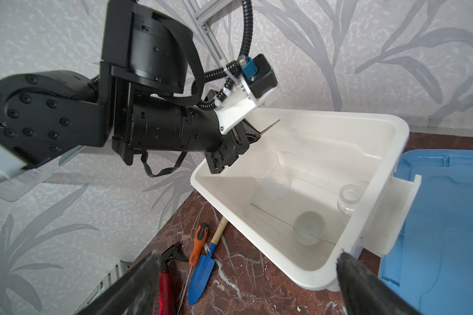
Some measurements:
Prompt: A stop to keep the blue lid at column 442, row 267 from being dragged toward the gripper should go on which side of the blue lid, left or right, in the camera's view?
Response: left

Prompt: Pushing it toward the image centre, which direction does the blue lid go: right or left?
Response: left

